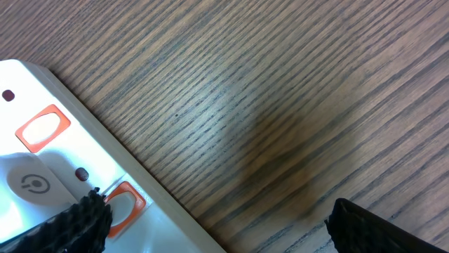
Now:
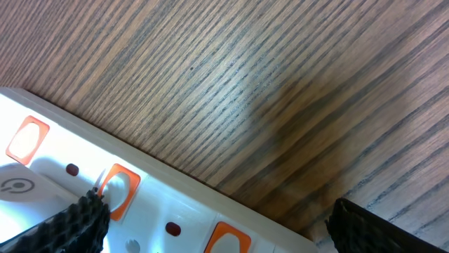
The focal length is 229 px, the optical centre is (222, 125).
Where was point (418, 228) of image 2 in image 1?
out of view
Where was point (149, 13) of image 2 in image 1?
[143, 62]
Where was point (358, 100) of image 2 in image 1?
[315, 157]
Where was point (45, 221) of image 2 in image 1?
on the gripper
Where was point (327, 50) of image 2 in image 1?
[292, 113]
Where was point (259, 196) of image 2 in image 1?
[228, 235]
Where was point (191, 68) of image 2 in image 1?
[176, 115]
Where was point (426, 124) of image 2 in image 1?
[366, 180]
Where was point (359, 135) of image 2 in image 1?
[315, 186]
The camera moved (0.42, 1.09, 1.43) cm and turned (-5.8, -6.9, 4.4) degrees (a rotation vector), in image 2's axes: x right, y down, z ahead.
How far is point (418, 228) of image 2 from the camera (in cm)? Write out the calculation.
Match in image 1: out of view, so can't triangulate
Depth ≈ 9.5 cm
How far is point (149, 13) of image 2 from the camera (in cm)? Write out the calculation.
Match in image 1: (143, 62)
Lens distortion: small
With the camera's turn undone = (143, 62) rotated by (5.8, 6.9, -4.4) degrees = (165, 44)
Disparity in y = 44 - 13 = 31 px
Pixels from centre = 44 - 125 = -81 px
Depth = (focal length * move down - pixels from centre * move ahead) / disparity = (229 * 1.09 - (-81) * 1.43) / 31 = (249.61 - (-115.83)) / 31 = 365.44 / 31 = 11.8 cm
